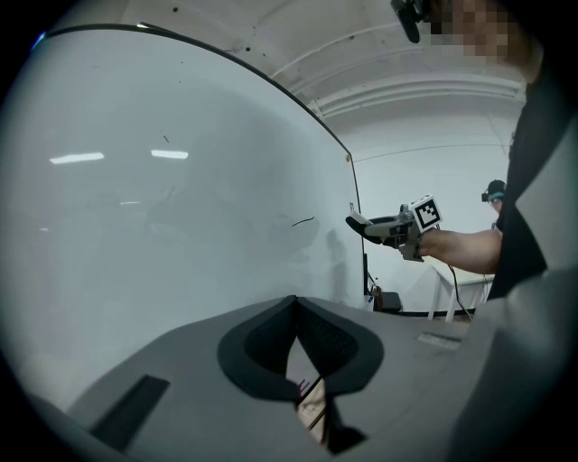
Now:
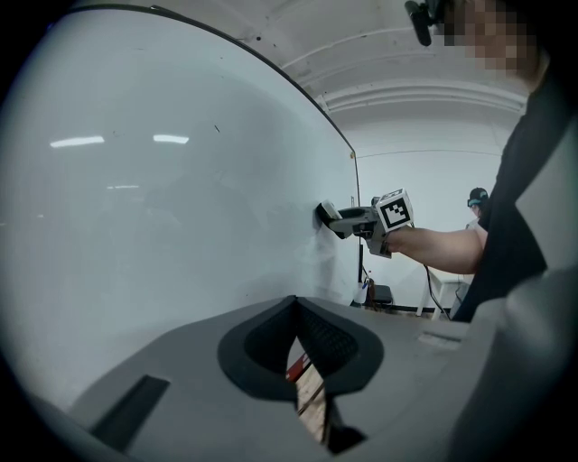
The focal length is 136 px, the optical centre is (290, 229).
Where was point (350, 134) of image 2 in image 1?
[346, 138]
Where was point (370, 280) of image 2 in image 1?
[377, 287]
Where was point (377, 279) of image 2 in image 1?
[384, 286]
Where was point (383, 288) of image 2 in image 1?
[391, 295]
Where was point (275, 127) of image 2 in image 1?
[247, 130]
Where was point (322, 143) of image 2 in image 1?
[311, 146]
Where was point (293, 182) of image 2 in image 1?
[273, 193]
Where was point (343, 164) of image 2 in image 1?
[341, 170]
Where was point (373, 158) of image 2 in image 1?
[371, 161]
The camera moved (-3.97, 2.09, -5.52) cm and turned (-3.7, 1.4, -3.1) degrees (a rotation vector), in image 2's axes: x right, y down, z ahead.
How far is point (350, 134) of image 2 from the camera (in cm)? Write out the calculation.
Match in image 1: (346, 138)
Lens distortion: too large to triangulate
Depth ~ 170.1 cm
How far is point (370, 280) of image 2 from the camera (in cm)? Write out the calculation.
Match in image 1: (377, 287)
Lens distortion: too large to triangulate
Depth ~ 140.6 cm
